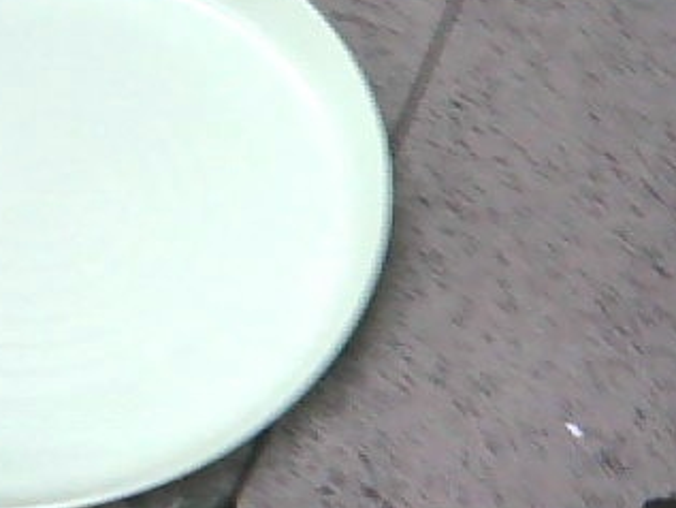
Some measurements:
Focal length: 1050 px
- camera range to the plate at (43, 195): 11in.
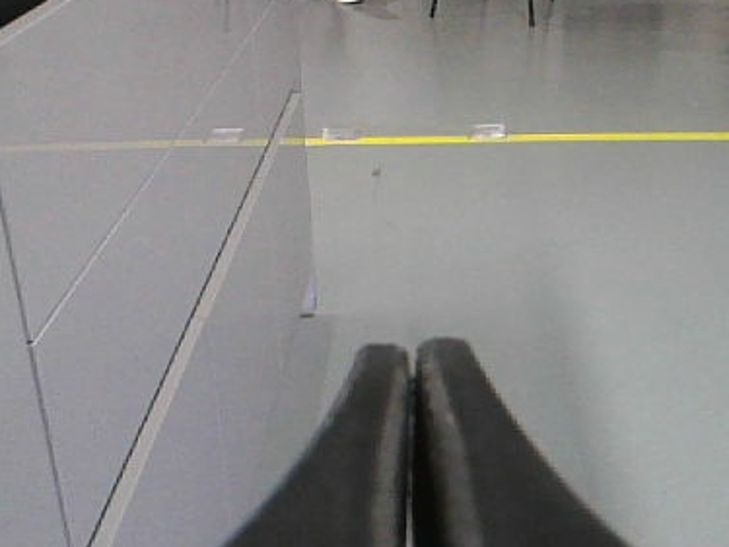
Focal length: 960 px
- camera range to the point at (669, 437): 62in.
